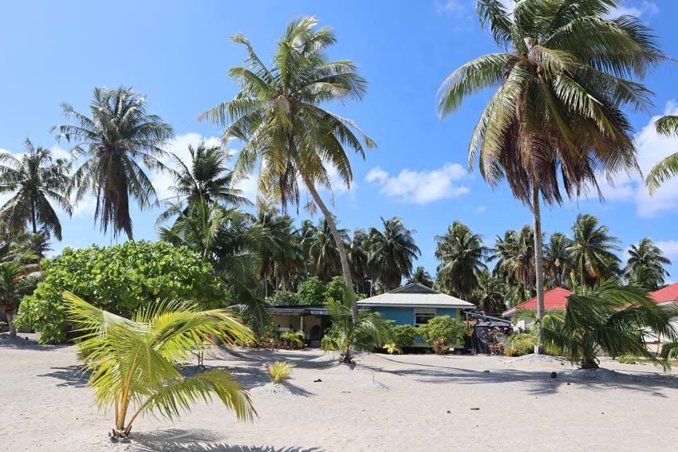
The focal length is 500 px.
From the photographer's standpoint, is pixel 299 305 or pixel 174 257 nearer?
pixel 174 257

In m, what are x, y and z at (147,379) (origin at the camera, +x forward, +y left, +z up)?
(5.50, 2.12, -1.69)

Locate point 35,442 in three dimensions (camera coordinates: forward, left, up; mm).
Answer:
(6195, 3780, -2692)

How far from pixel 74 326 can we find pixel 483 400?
10834 mm

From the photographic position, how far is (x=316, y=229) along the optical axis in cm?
5022

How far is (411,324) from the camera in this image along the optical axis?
26.5m

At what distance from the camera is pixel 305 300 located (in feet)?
128

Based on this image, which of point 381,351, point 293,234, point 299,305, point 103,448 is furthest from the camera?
point 293,234

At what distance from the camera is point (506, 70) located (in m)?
17.1

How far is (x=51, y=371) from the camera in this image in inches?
560

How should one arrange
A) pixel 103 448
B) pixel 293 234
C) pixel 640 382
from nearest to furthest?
pixel 103 448 → pixel 640 382 → pixel 293 234

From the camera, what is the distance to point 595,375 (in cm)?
1355

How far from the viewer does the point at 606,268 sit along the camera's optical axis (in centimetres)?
4262

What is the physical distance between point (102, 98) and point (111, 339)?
24811 millimetres

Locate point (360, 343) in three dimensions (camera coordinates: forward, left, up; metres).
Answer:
(16.08, -0.68, -3.79)

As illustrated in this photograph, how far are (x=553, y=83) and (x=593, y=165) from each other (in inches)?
118

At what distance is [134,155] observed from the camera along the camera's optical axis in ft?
87.7

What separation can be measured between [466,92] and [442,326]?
37.7 ft

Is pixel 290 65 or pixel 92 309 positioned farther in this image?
pixel 290 65

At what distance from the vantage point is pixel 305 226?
1996 inches

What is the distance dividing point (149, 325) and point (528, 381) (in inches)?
425

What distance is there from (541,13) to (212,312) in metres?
14.8

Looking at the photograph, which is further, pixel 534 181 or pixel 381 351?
pixel 381 351
